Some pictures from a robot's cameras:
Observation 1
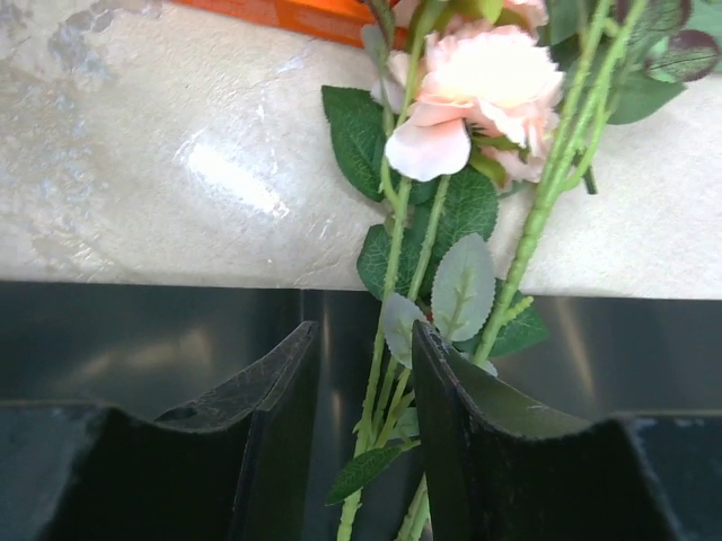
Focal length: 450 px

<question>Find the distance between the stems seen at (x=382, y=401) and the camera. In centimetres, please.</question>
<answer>17.7</answer>
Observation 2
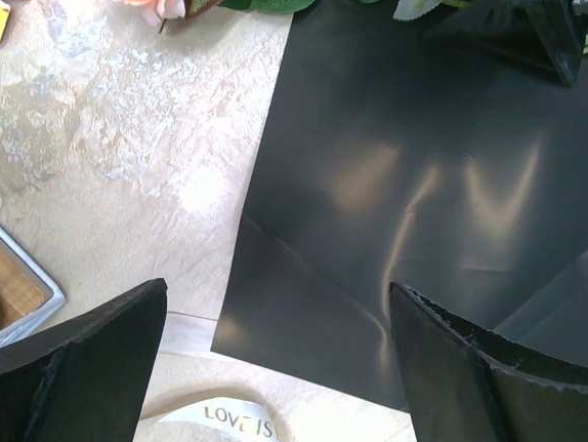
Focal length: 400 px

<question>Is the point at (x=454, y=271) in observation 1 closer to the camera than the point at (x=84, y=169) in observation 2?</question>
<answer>Yes.</answer>
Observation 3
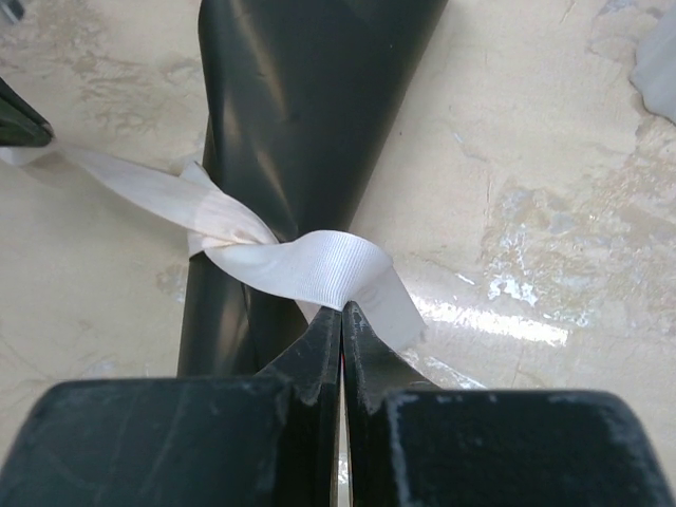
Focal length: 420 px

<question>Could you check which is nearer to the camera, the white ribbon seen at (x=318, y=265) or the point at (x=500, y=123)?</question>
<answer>white ribbon seen at (x=318, y=265)</answer>
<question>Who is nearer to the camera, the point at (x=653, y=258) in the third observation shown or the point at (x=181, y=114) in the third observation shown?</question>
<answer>point at (x=653, y=258) in the third observation shown</answer>
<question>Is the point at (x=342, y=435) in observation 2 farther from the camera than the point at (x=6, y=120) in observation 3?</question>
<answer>Yes.</answer>
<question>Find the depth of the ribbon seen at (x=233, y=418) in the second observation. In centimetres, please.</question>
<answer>25.4</answer>
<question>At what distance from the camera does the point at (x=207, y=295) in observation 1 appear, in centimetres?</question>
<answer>20.2</answer>
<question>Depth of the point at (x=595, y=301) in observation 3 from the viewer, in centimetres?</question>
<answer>25.3</answer>
